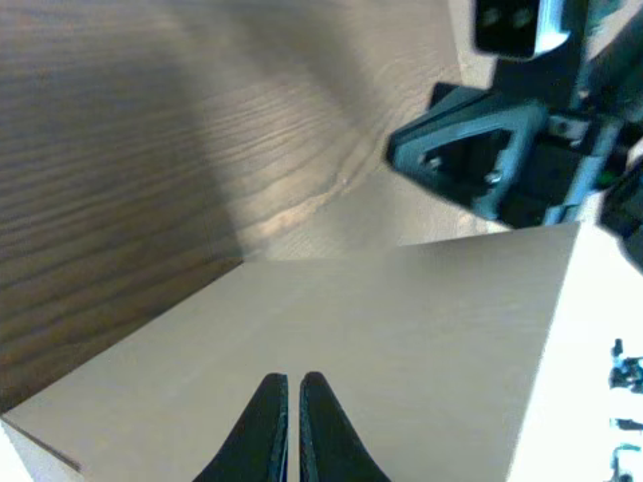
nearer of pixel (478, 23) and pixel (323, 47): pixel (478, 23)
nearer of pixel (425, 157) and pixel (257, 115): pixel (425, 157)
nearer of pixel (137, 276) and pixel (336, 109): pixel (137, 276)
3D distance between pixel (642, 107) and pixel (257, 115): 0.269 m
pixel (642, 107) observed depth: 0.267 m
